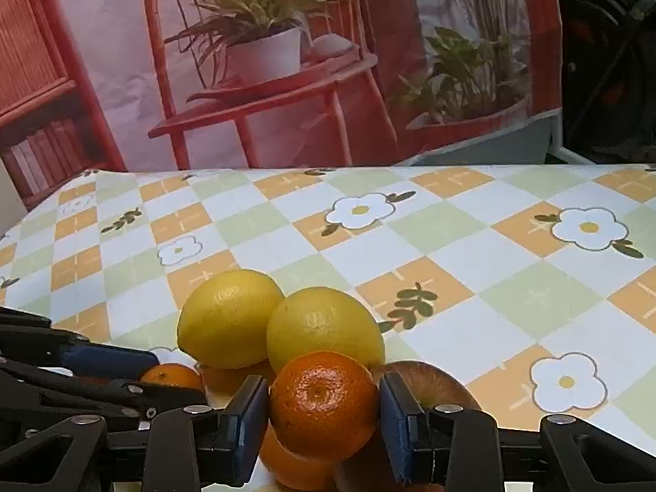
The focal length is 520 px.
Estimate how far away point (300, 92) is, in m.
0.95
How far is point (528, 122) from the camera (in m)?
1.17
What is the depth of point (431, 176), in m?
0.45
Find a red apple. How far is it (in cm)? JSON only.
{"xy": [368, 485], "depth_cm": 17.0}
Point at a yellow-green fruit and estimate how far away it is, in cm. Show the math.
Position in the image: (222, 320)
Opposite edges: (214, 368), (242, 269)
Size in pixels = sqrt((242 - 214)**2 + (368 - 269)**2) = 103 px
Actual size ~ 5.8 cm
Depth = focal length * actual size / size in pixels = 520 * 5.8 / 103 = 29.3 cm
